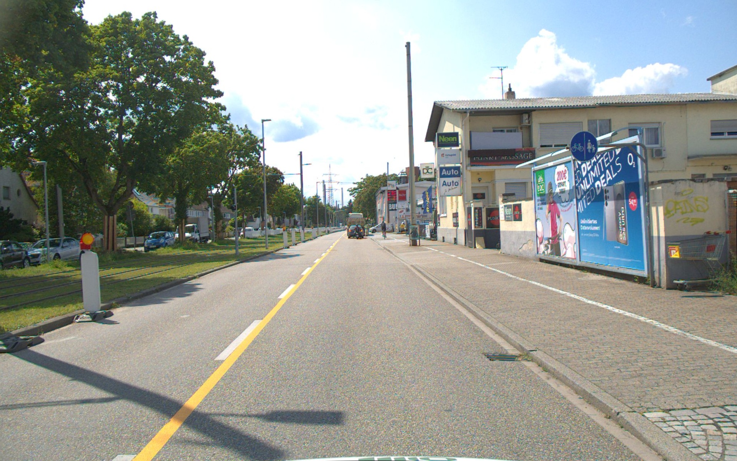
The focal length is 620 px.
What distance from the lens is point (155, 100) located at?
37.5 meters

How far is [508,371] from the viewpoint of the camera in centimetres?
676

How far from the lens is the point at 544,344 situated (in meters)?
7.93

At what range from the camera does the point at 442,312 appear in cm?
1111

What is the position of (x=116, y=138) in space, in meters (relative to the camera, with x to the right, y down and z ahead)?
(-16.96, -5.53, 40.73)

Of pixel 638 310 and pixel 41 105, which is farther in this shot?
pixel 41 105

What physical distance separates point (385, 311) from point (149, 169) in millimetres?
29111

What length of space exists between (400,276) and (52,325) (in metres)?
10.0

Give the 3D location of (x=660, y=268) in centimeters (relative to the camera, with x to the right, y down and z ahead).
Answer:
(583, 80, 1265)

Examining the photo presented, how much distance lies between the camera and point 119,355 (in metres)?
7.77

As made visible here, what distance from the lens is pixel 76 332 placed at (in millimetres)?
10069

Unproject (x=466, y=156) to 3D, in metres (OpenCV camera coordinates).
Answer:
(5.09, -3.70, 34.18)

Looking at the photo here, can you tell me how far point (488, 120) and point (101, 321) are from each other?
2770 centimetres

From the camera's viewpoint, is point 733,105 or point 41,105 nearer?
point 41,105

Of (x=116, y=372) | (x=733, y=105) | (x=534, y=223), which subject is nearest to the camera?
(x=116, y=372)

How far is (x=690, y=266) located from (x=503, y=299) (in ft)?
12.6

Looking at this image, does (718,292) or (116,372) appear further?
(718,292)

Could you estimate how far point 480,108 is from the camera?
33898mm

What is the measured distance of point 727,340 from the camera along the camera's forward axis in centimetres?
740

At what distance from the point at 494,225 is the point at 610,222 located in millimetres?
16819

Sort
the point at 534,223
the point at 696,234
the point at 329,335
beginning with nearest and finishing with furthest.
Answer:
the point at 329,335 < the point at 696,234 < the point at 534,223

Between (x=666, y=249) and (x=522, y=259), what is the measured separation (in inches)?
342

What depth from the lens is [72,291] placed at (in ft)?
56.2
